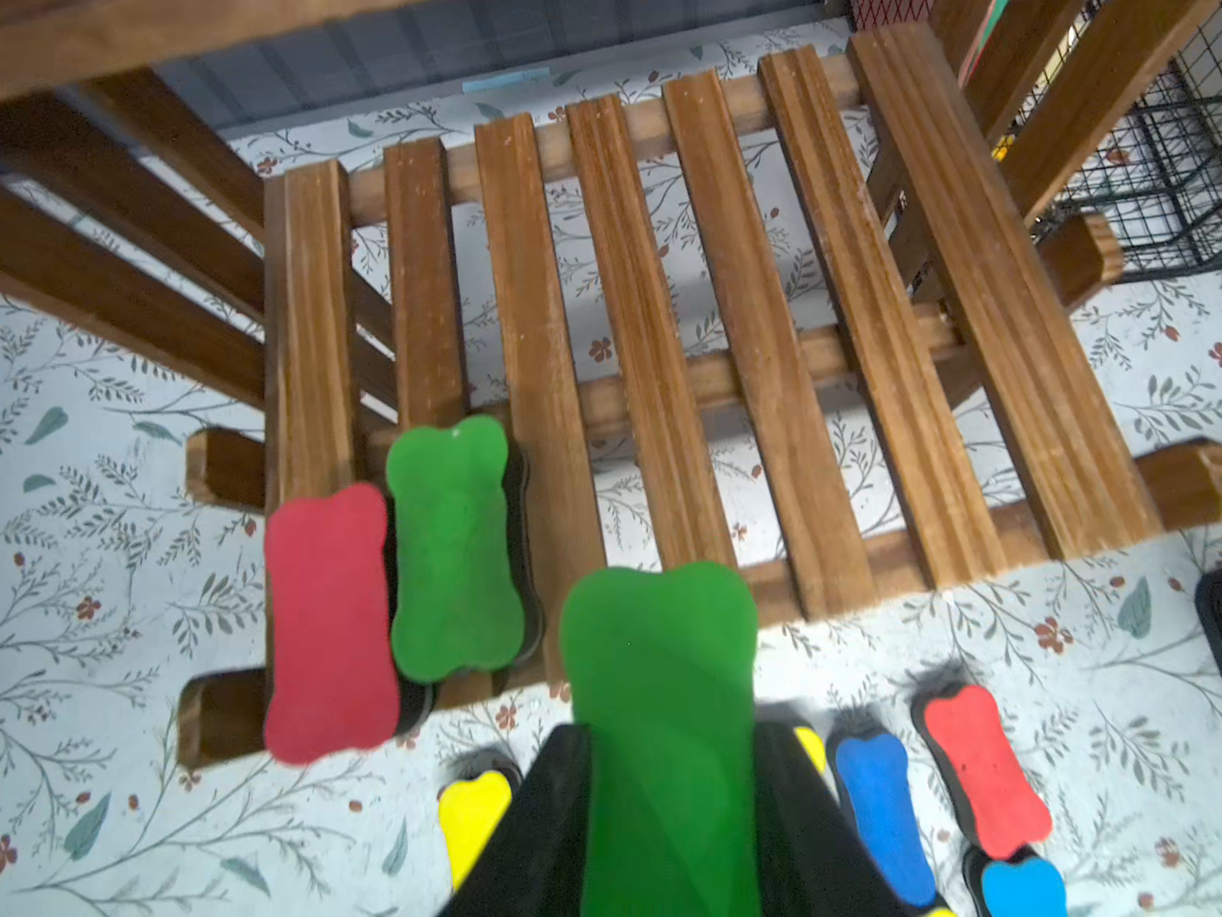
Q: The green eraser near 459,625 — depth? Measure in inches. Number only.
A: 5.6
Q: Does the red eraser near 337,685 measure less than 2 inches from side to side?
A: yes
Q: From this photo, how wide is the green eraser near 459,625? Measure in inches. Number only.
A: 1.3
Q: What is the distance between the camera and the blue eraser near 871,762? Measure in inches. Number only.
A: 10.1
